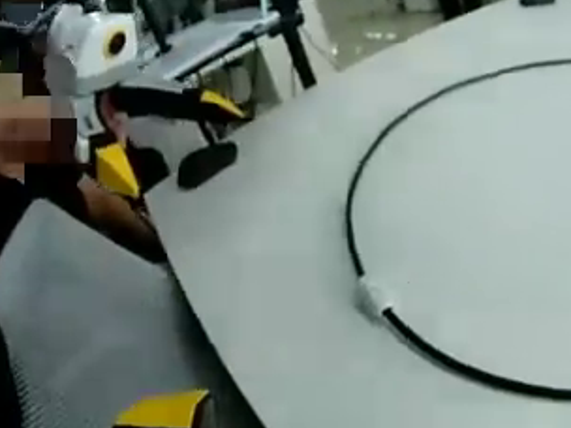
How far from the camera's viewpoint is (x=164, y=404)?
3.81 inches

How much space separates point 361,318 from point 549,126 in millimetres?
296

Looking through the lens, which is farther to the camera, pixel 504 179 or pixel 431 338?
pixel 504 179

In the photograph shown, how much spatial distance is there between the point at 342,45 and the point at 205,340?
3677 mm

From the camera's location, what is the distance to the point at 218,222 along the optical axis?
1.494 feet

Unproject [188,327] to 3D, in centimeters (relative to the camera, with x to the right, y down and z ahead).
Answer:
(-9.6, 10.5, 36.3)

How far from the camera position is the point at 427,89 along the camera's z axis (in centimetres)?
52.5

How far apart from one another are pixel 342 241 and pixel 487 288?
13.7 cm

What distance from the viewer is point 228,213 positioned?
0.464 m

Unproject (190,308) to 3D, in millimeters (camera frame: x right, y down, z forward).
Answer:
(-98, 93, 385)

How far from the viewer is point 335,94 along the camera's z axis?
0.620 meters

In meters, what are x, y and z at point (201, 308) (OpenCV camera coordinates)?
(-0.080, 0.085, 0.355)

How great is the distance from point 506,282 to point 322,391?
148 mm

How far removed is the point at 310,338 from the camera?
0.922 feet

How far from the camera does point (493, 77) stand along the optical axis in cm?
48.6

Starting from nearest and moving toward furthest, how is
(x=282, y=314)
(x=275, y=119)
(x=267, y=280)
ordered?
1. (x=282, y=314)
2. (x=267, y=280)
3. (x=275, y=119)

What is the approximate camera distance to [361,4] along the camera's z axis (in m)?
4.530

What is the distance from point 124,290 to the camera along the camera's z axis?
356 millimetres

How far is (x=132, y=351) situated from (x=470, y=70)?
570 mm

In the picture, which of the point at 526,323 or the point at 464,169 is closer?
the point at 526,323

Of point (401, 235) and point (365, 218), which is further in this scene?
point (365, 218)

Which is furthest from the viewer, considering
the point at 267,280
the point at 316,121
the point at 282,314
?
the point at 316,121

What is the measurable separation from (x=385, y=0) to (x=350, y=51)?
4.415ft
